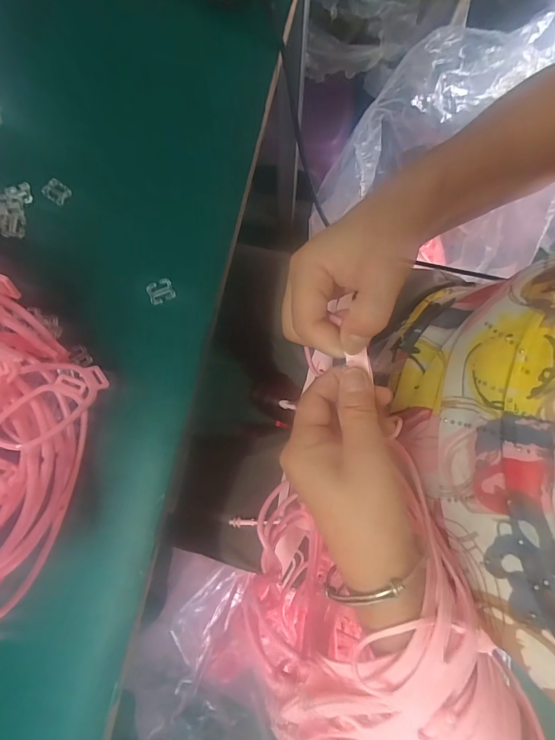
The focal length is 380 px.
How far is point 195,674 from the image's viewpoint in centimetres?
44.1

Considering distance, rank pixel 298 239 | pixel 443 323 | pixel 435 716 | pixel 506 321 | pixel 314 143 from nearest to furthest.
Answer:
pixel 435 716 → pixel 506 321 → pixel 443 323 → pixel 314 143 → pixel 298 239

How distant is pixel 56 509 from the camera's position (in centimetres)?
23.9

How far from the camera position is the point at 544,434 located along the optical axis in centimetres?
19.9

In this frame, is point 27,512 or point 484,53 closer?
point 27,512

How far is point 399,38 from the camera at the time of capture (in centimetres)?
53.9

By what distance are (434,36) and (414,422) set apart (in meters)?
0.452

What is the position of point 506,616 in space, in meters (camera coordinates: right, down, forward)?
(0.127, 0.137, 0.210)

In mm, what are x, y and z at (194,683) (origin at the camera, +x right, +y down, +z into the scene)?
(-95, 360, 435)

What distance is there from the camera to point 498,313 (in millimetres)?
244

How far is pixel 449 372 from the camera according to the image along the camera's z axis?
272mm

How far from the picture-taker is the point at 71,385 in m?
0.256

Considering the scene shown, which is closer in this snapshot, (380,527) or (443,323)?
(380,527)

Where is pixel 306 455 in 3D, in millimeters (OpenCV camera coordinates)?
(16, 46, 205)

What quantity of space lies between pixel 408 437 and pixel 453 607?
127 mm

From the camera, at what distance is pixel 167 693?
56.5 cm

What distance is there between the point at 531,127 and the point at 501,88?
32.8 cm

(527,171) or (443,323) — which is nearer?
(527,171)

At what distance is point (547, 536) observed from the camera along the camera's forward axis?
0.620 feet

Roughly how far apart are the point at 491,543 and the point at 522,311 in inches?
5.47

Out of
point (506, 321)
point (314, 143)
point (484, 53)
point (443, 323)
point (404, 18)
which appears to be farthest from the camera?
point (314, 143)

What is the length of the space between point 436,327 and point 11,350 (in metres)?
0.325

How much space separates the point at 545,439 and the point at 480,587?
97 mm
